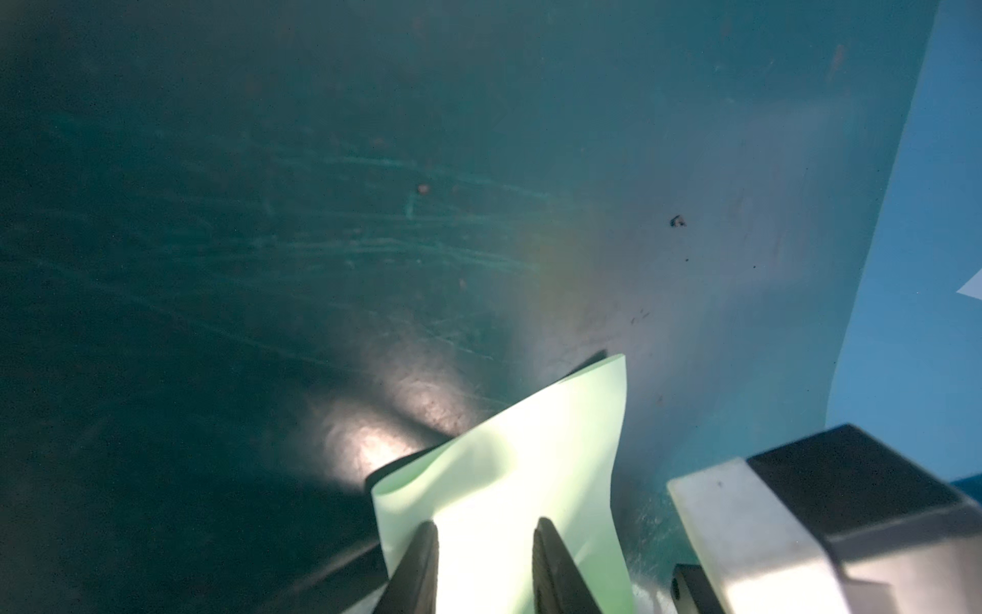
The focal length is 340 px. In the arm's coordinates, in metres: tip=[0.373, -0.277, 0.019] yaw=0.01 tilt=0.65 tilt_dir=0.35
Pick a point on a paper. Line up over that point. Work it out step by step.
Paper: at (530, 465)
Spot straight below the gripper: (465, 504)
Error right in the picture: about 0.025 m
Error up in the picture: about 0.001 m
Picture right, in the arm's axes = (cos(yaw), sin(yaw)) = (cos(0.01), sin(0.01)) = (1.000, 0.010)
Picture up, in the arm's axes = (-sin(yaw), cos(yaw)) = (-0.010, 1.000)
Move = error right * picture right + error up * picture up = 0.025 * (1.000, 0.010) + 0.001 * (-0.010, 1.000) = (0.025, 0.001) m
New position = tip + move = (0.373, -0.277) + (0.025, 0.001) = (0.398, -0.276) m
Length of the move = sqrt(0.025^2 + 0.001^2) = 0.025 m
Lined up to begin with (within 0.02 m)? 0.025 >= 0.02, so no
